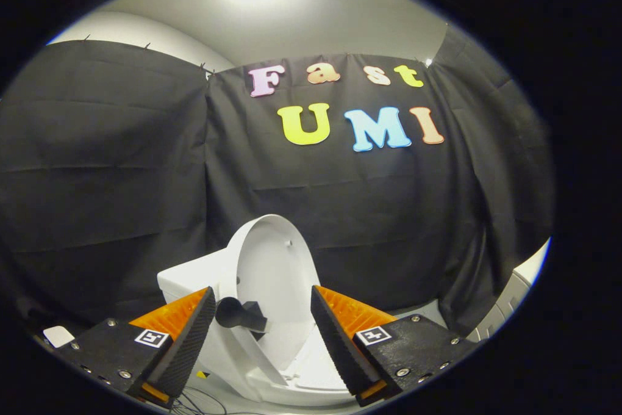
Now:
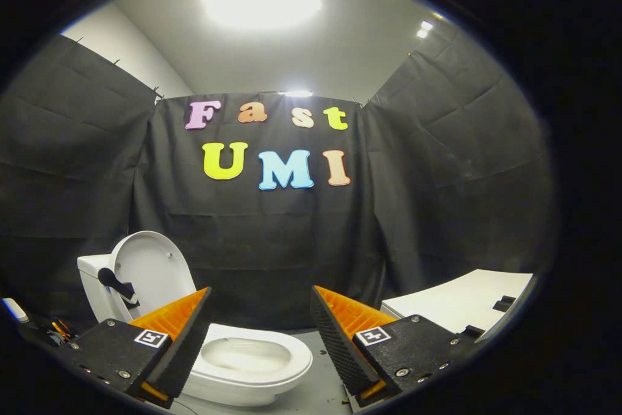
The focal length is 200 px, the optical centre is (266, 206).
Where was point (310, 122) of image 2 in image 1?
[386, 80]
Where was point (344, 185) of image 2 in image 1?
[439, 143]
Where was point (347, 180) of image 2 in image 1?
[441, 138]
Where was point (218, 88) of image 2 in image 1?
[265, 59]
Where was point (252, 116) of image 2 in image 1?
[323, 76]
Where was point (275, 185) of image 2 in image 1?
[371, 145]
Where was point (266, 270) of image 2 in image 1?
[373, 245]
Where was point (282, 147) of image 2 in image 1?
[367, 106]
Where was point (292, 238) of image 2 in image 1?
[398, 206]
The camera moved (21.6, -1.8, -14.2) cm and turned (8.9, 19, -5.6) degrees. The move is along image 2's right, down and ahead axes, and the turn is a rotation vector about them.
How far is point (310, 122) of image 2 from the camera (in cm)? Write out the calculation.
In image 1: (386, 80)
Lens distortion: too large to triangulate
Depth ≈ 154.7 cm
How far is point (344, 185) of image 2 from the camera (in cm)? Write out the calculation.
In image 1: (439, 143)
Lens distortion: too large to triangulate
Depth ≈ 136.5 cm
